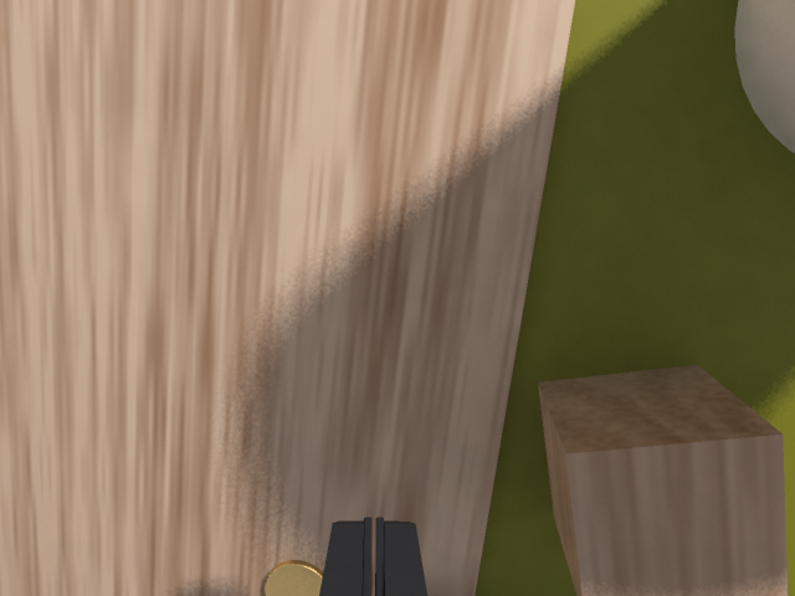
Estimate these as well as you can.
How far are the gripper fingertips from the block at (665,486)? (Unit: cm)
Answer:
Straight-line range from the fingertips to the block at (665,486): 5 cm.
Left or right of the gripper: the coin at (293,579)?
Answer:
The side of the gripper that the coin at (293,579) is on is the left.
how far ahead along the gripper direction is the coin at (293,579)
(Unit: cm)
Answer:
The axial distance from the jaws to the coin at (293,579) is 3 cm.
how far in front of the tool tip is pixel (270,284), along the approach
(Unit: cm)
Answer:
Counting only the direction the gripper points, pixel (270,284) is ahead of the jaw tips by 6 cm.
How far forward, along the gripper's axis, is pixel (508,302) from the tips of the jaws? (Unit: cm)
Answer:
Moving straight along its axis, the tool tip reaches the level of pixel (508,302) after 5 cm.
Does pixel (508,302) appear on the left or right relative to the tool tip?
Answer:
Pixel (508,302) lies to the gripper's right.
